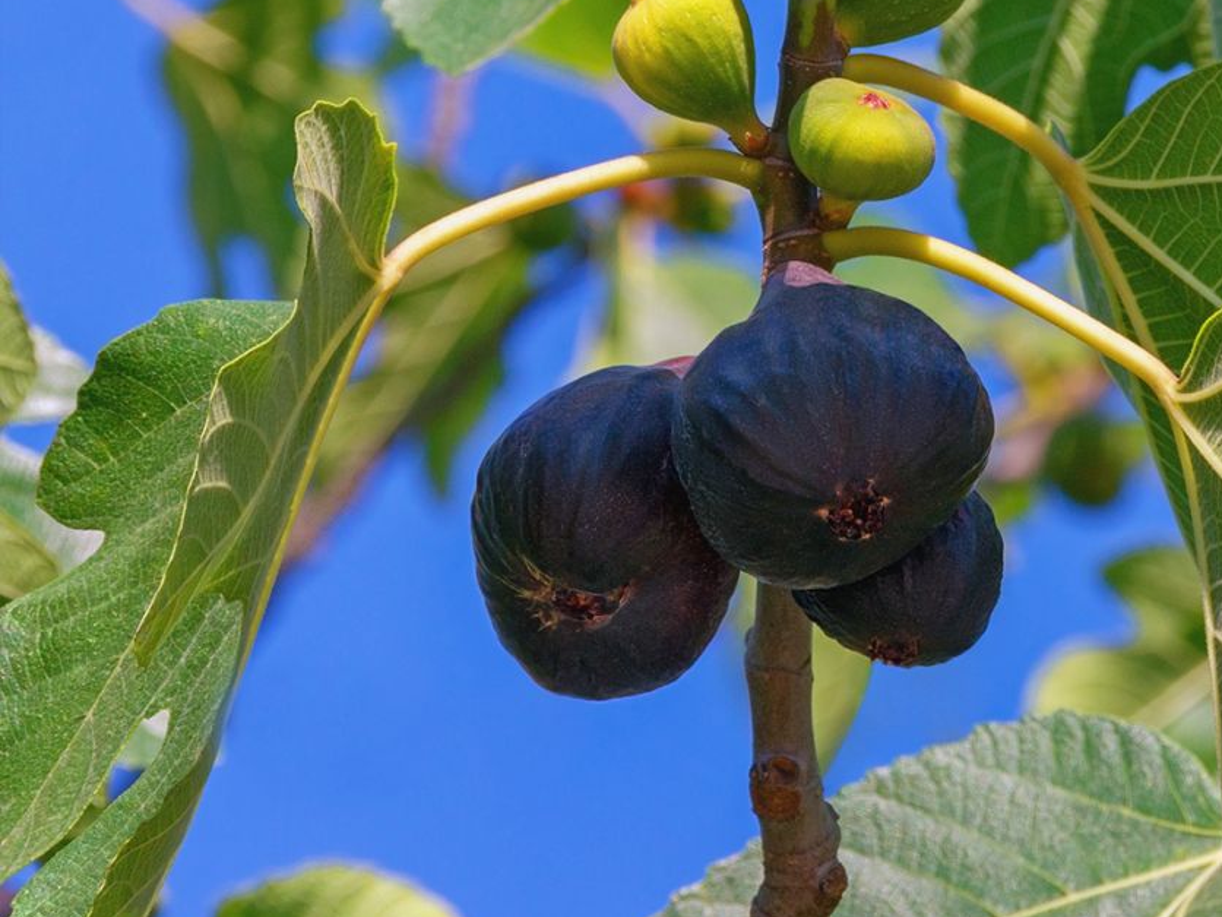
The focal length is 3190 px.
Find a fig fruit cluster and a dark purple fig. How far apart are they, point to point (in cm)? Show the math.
Fig fruit cluster: pixel (747, 493), depth ~ 45.0 cm
Dark purple fig: pixel (597, 540), depth ~ 47.1 cm
Offset across the image ~ 2.4 cm
Depth offset = 47.1 - 45.0 = 2.1 cm
Total distance = sqrt(offset across the image**2 + depth offset**2) = sqrt(2.4**2 + 2.1**2) = 3.2 cm
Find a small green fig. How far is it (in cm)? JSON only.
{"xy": [692, 51], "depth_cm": 48.9}
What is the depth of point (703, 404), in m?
0.456
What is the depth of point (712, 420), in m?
0.454
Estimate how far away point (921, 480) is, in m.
0.456
